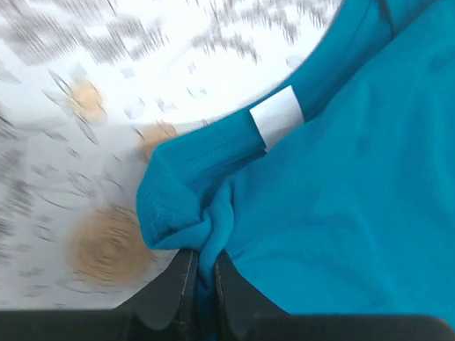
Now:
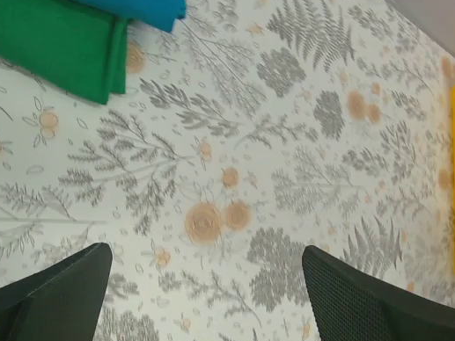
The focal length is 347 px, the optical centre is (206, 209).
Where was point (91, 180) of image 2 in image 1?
out of view
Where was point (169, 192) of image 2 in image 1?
[17, 205]
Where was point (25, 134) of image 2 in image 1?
out of view
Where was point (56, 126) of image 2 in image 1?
out of view
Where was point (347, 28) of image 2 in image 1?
out of view
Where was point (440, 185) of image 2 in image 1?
out of view
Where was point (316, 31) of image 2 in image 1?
out of view
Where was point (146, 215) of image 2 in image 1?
out of view
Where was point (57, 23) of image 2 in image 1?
out of view
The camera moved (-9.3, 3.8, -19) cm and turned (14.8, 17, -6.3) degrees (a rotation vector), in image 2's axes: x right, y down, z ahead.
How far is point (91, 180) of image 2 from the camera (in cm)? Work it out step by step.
In image 1: out of view, so can't triangulate
Depth ≈ 27.2 cm
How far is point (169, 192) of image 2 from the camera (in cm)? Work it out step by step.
In image 1: (17, 205)
Lens distortion: small
Corrected for the turn = (17, 205) rotated by (-14.8, -17, 6.3) degrees = (-160, 274)
Shift in x = -160 - 169 = -329 px
Pixels from centre = -160 - 206 = -366 px
Depth = (focal length × move right - pixels from centre × move ahead) / shift = (347 × (-9.3) - (-366) × (-19)) / (-329) = (-3227.1 - 6954) / (-329) = -10181.1 / (-329) = 30.9 cm
